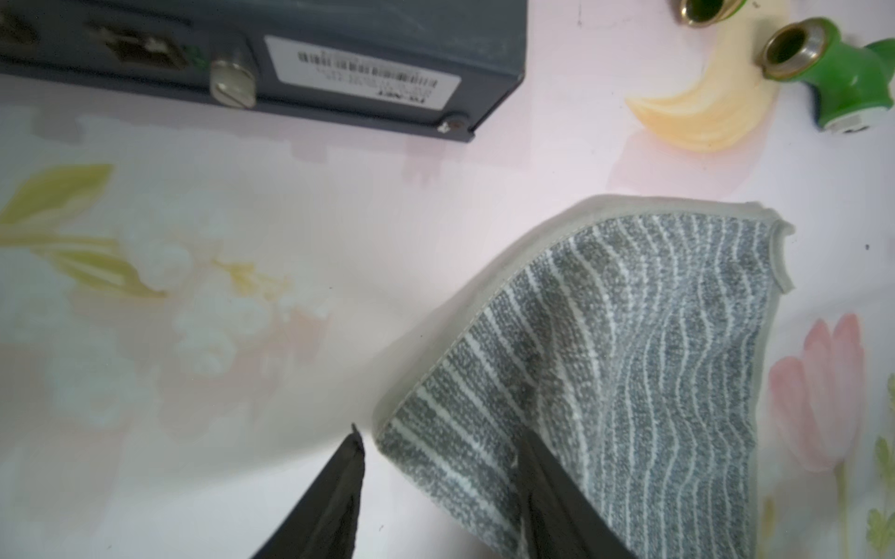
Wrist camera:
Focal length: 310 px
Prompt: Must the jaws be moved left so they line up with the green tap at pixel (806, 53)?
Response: No.

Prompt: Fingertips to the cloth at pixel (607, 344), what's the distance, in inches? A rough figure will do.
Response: The gap is 3 in.

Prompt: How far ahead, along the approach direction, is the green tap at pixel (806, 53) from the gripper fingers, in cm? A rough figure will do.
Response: Approx. 12 cm.

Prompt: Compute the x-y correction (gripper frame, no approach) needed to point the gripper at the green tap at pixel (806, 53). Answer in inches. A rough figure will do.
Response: You'd move 7 in to the right and 4 in up.

